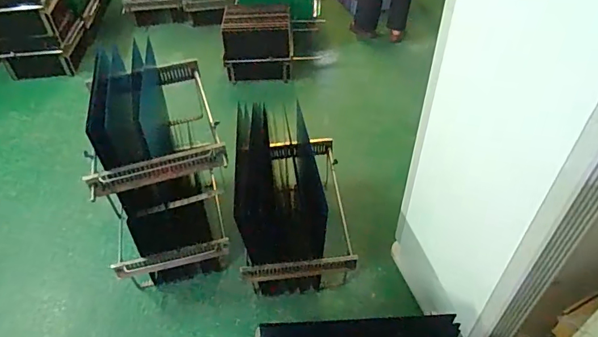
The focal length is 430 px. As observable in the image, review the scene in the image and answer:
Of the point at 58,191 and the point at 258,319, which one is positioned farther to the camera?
the point at 58,191

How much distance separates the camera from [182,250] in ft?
5.620

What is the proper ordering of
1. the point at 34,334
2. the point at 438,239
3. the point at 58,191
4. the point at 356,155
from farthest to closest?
1. the point at 356,155
2. the point at 58,191
3. the point at 34,334
4. the point at 438,239

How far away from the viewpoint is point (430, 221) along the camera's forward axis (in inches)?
61.85

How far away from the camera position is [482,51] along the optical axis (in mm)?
1080

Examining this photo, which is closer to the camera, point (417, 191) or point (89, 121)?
point (89, 121)

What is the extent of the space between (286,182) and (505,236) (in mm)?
835

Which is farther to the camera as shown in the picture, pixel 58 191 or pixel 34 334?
pixel 58 191

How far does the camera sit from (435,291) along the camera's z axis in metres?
1.634

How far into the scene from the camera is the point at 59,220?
2.137 metres

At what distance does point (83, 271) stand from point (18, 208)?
0.649m

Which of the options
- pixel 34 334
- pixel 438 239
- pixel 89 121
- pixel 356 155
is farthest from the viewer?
pixel 356 155

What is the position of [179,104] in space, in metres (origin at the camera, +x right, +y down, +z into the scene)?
(-0.654, -0.348, 2.394)

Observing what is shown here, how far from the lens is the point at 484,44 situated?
1.065 metres

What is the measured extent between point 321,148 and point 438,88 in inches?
36.90

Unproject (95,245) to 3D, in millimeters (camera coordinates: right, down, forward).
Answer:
(-928, 349, 1982)

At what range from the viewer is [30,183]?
2.356 m

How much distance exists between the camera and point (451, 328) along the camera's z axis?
4.372 ft

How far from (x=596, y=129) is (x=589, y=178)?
0.124m

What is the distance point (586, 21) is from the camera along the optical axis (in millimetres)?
794

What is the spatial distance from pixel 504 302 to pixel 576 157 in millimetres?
565

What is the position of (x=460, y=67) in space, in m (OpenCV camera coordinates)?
(0.439, -0.272, 1.174)

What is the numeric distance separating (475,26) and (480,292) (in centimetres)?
80.7
